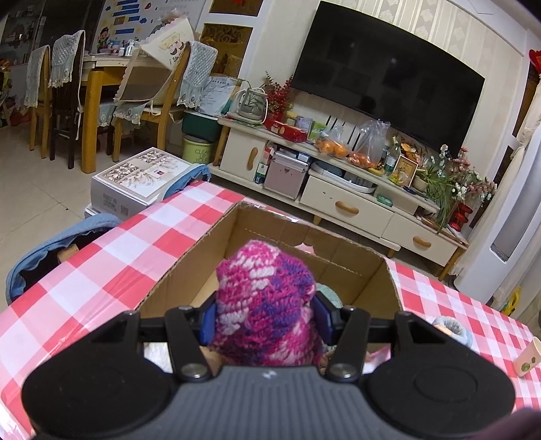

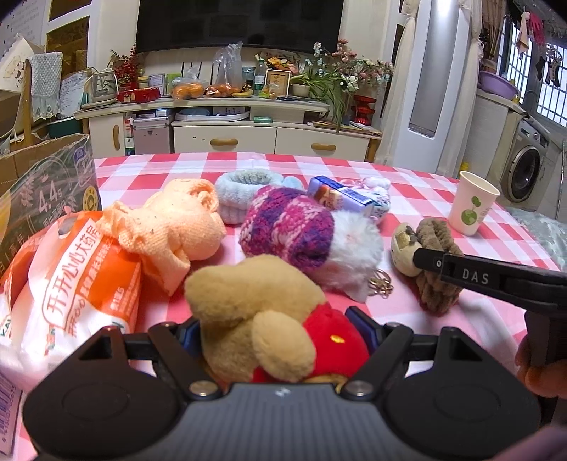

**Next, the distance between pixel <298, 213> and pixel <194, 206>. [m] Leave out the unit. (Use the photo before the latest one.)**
1.11

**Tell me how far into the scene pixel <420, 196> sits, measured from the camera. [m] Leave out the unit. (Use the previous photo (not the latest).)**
1.29

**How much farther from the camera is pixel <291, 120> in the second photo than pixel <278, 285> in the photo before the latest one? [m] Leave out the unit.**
1.17

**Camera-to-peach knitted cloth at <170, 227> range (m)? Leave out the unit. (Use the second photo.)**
0.17

